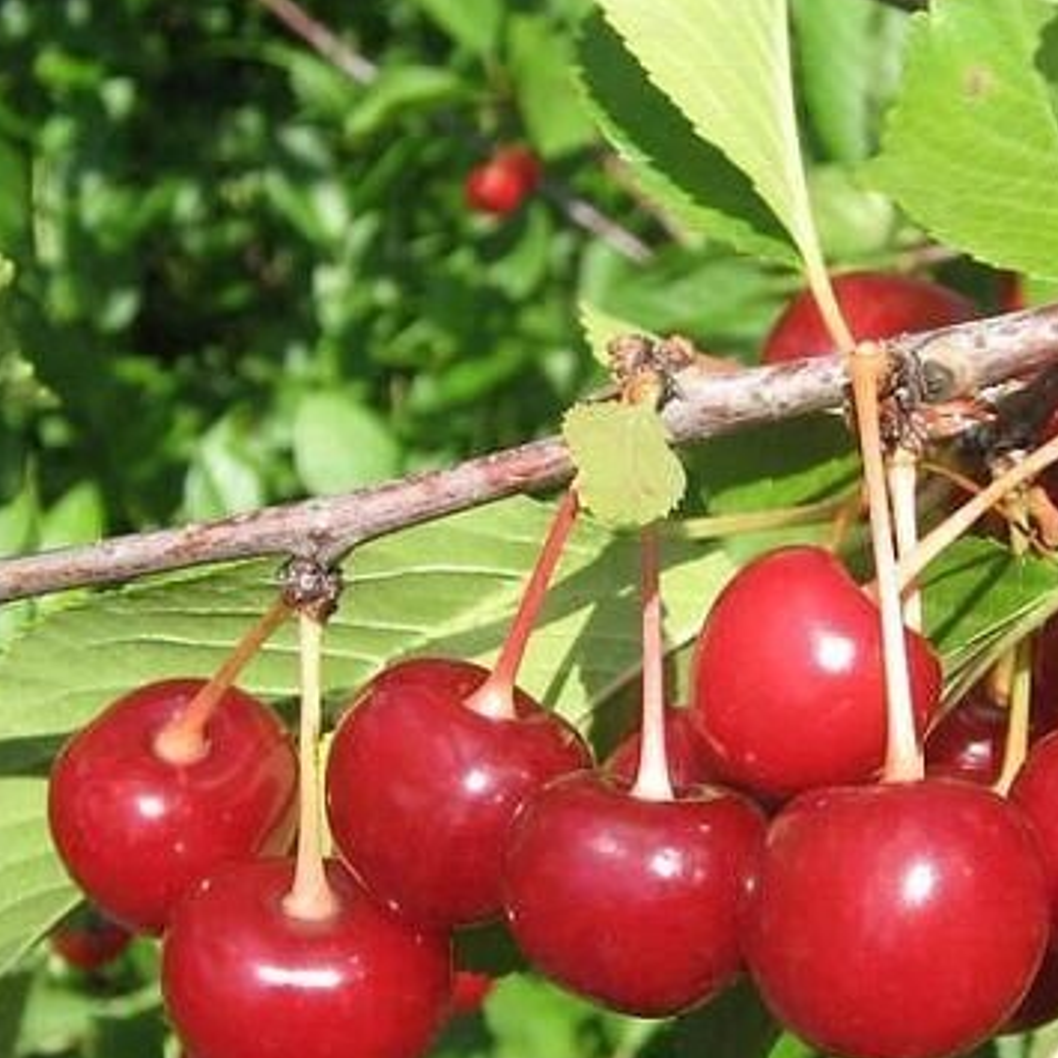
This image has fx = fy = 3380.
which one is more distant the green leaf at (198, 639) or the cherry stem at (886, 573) green leaf
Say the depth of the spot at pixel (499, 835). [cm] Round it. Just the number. 22
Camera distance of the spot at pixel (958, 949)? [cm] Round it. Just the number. 20
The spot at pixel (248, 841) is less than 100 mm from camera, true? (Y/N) N
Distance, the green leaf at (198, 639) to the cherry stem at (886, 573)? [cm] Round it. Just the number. 6
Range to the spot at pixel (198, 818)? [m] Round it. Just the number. 0.23
